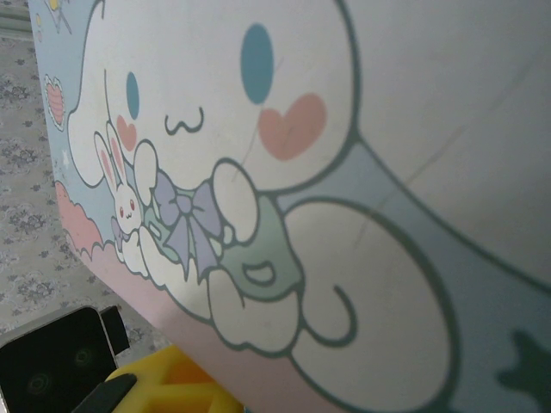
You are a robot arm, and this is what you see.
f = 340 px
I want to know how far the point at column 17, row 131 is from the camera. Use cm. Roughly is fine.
Roughly 57 cm

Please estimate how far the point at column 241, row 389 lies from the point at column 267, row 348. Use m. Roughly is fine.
Roughly 0.01 m

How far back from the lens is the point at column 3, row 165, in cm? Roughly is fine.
Roughly 55 cm

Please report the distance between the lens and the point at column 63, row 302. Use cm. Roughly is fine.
Roughly 56 cm

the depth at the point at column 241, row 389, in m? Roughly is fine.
Roughly 0.06 m

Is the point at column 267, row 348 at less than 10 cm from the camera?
Yes

